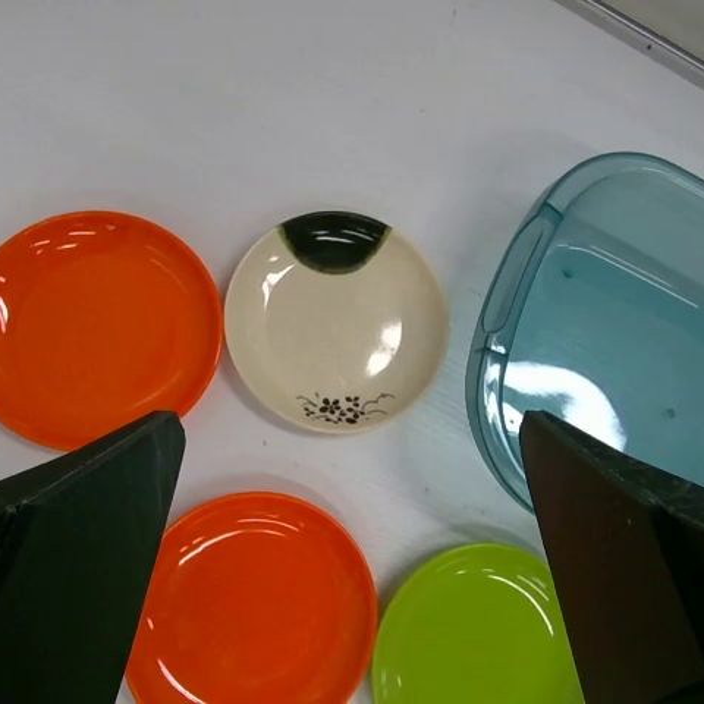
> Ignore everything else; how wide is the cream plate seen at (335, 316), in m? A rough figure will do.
0.15m
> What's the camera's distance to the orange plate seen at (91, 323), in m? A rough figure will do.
0.36m
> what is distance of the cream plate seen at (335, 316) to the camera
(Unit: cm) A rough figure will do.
39cm
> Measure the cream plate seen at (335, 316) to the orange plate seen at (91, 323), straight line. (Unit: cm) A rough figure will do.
15cm
